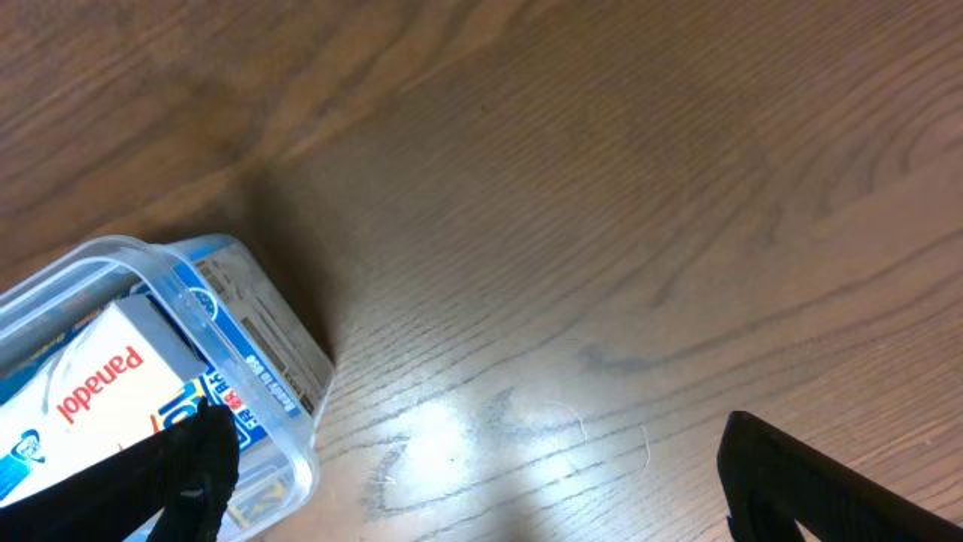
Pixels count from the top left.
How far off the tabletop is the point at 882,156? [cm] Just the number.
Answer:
0.0
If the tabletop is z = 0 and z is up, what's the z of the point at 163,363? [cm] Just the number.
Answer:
5.8
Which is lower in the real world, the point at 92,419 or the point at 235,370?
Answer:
point at 92,419
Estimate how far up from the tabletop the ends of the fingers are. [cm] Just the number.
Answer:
19.3
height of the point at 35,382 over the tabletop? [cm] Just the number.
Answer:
5.9
